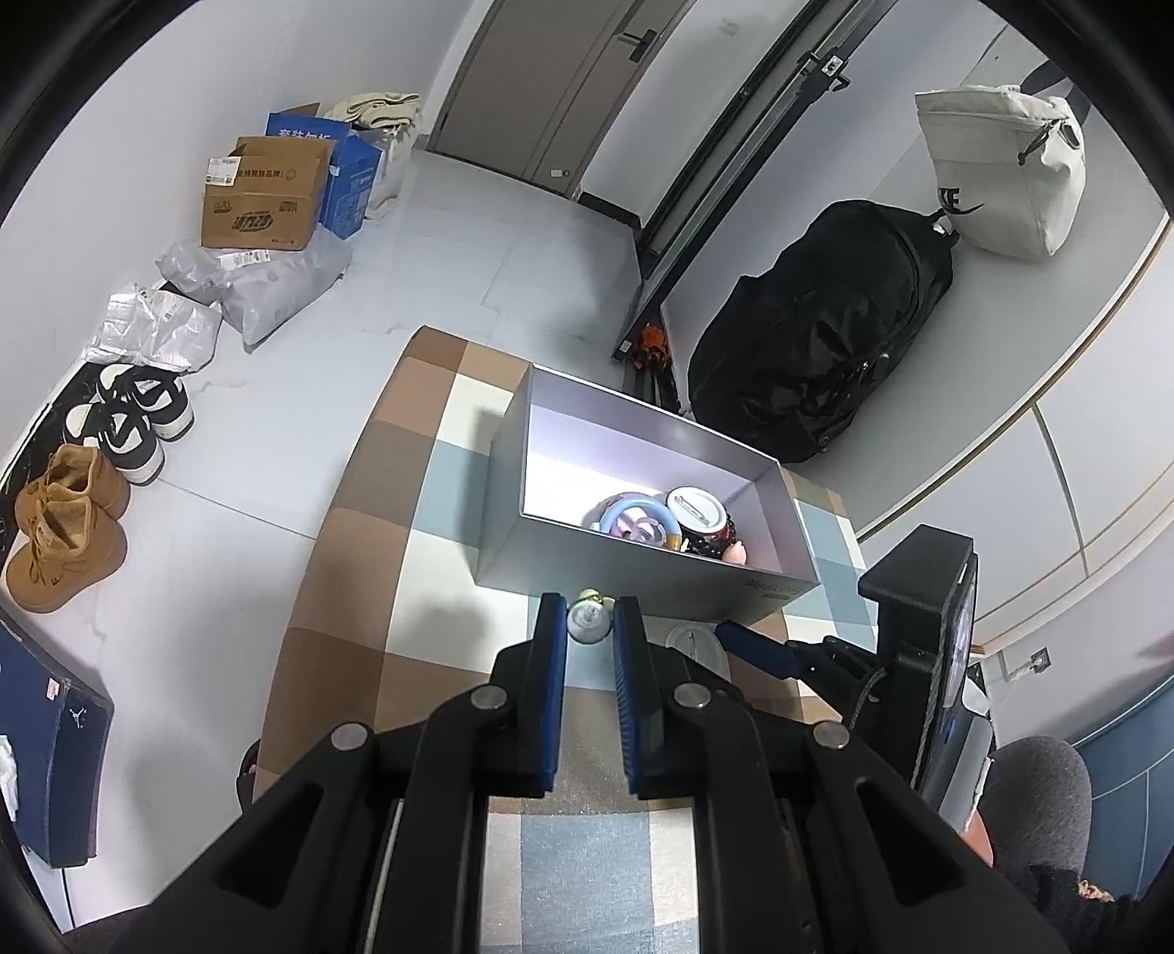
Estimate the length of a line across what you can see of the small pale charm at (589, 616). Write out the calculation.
True size: about 1.6 cm
Endpoints: (587, 644), (592, 589)
Size in pixels = sqrt((592 - 587)^2 + (644 - 589)^2) = 55 px
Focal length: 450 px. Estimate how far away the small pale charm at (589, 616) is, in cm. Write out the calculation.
Depth = focal length * true size / size in pixels = 450 * 1.6 / 55 = 13.1 cm
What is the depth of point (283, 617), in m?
0.502
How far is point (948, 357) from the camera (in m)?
0.418
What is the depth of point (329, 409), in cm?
71.2
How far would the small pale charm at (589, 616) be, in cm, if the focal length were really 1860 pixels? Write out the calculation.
Depth = focal length * true size / size in pixels = 1860 * 1.6 / 55 = 54.1 cm
